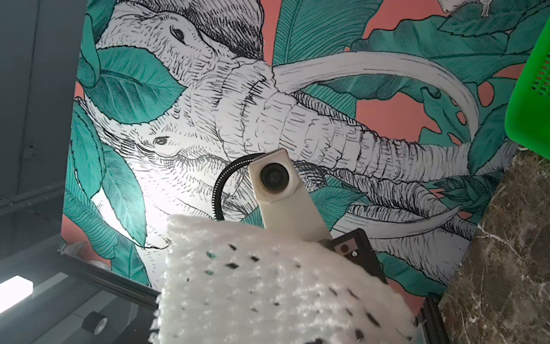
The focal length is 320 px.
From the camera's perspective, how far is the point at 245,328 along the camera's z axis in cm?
12.1

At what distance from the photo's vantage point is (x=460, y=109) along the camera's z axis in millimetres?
592

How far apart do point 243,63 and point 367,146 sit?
1.009 ft

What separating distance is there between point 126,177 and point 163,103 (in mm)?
197

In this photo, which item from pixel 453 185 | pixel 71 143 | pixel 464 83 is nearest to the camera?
pixel 464 83

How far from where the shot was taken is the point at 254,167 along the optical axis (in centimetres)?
23.7

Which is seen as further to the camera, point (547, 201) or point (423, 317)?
point (423, 317)

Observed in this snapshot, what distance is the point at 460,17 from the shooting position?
555 mm

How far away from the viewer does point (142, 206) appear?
0.830 metres

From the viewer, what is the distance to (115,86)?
759 millimetres

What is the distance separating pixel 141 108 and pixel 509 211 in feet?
2.513

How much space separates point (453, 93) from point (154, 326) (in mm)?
645

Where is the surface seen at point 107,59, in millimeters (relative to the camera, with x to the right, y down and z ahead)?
(-346, -225, 747)

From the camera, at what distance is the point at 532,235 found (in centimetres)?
42.1

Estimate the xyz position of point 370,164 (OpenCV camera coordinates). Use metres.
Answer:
(0.213, -0.014, 0.671)

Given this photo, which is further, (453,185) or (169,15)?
(169,15)

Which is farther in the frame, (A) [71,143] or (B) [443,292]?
(A) [71,143]

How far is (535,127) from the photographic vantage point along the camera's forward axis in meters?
0.381

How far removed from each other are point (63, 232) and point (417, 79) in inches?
36.22

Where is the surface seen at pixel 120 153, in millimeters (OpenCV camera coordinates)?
(-341, -40, 802)

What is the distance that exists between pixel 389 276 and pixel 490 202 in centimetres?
28.2

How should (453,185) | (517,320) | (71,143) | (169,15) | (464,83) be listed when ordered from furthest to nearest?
1. (71,143)
2. (169,15)
3. (453,185)
4. (464,83)
5. (517,320)

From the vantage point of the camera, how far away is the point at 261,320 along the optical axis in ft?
0.398
